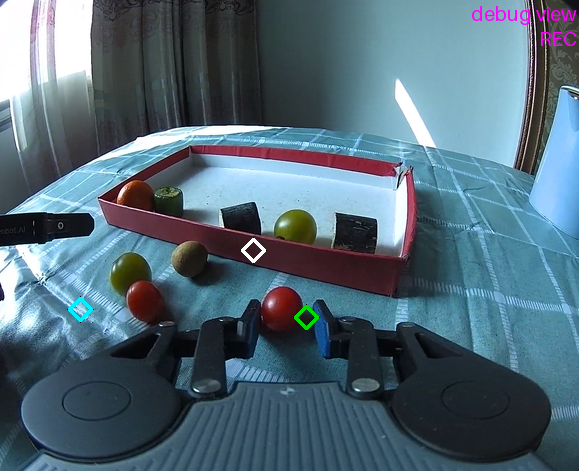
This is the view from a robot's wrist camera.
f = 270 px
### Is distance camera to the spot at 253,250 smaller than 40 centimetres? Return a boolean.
true

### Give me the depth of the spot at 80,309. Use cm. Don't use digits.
sixteen centimetres

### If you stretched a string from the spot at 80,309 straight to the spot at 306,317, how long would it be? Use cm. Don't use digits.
seventeen centimetres

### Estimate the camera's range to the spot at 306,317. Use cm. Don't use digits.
sixteen centimetres

